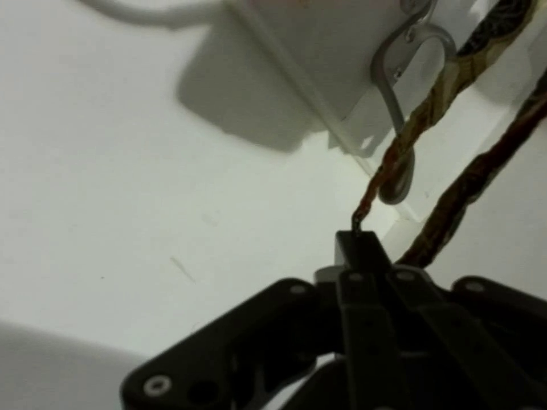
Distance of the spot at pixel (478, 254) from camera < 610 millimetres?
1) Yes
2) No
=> 1) Yes
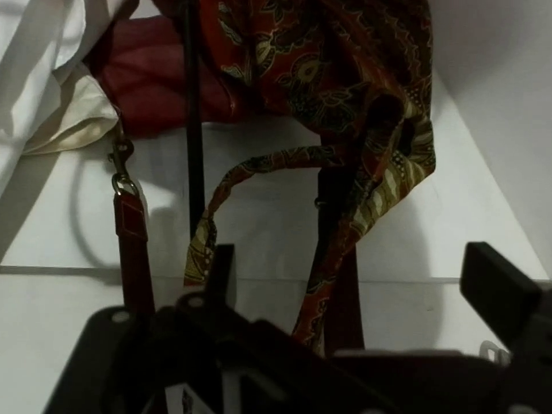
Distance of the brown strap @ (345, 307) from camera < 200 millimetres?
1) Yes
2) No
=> 2) No
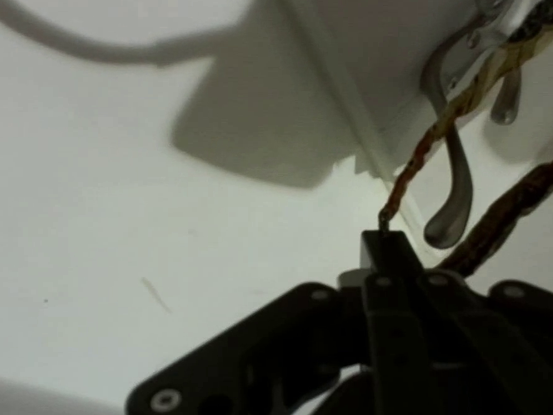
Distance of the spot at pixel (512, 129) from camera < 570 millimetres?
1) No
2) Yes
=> 2) Yes
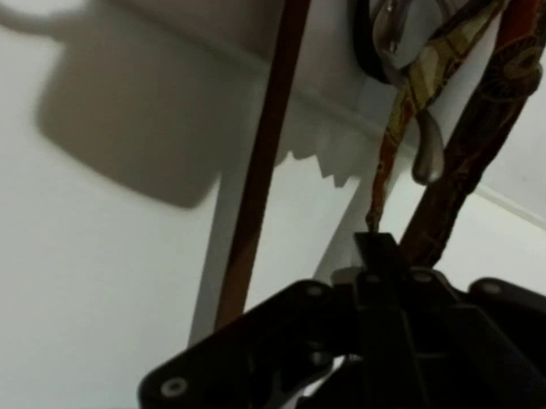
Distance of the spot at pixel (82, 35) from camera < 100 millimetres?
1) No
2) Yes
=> 1) No
